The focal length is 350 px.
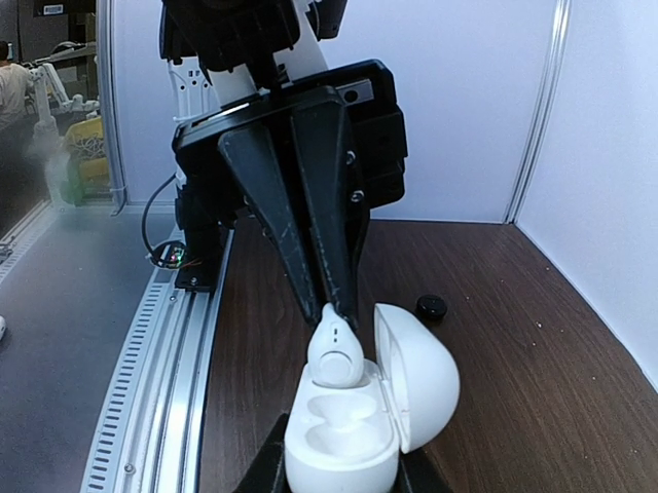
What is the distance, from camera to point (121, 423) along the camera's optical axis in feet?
1.02

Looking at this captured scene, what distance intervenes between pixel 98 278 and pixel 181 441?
0.35 meters

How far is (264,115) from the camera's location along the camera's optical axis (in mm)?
126

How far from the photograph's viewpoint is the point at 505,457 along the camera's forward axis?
0.32 metres

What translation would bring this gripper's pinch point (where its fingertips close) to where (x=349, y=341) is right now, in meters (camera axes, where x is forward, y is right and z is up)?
(0.002, 0.002, 0.028)

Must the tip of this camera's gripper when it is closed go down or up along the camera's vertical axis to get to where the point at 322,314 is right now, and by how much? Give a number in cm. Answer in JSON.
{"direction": "up", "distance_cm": 3.4}

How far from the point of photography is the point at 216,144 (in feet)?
0.43

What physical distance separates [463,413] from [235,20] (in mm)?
445

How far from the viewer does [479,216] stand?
89.6 cm

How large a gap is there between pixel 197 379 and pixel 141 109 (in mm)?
571

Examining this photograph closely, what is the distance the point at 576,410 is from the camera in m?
0.37

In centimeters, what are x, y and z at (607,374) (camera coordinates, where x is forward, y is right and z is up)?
(42.5, 45.0, -21.5)

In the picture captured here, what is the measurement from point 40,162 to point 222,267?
36.80 inches

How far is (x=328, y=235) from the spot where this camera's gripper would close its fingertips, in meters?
0.06

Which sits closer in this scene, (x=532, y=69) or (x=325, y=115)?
(x=325, y=115)

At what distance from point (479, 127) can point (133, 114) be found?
79.4 cm

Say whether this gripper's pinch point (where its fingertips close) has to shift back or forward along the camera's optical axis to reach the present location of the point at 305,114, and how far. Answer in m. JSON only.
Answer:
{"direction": "forward", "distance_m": 0.030}

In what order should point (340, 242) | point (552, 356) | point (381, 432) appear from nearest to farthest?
1. point (381, 432)
2. point (340, 242)
3. point (552, 356)

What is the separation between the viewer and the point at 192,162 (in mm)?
136

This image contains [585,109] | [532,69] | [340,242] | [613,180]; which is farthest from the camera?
[532,69]

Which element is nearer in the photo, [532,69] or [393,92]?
[393,92]

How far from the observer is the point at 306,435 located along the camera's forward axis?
0.07m

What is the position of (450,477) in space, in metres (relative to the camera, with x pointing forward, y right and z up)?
(0.307, 0.127, -0.254)

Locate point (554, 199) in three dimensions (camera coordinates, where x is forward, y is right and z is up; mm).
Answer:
(729, 537, 109)

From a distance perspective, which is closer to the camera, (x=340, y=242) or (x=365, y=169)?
(x=340, y=242)

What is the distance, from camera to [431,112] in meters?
0.73

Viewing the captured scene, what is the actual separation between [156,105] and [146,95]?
0.03 metres
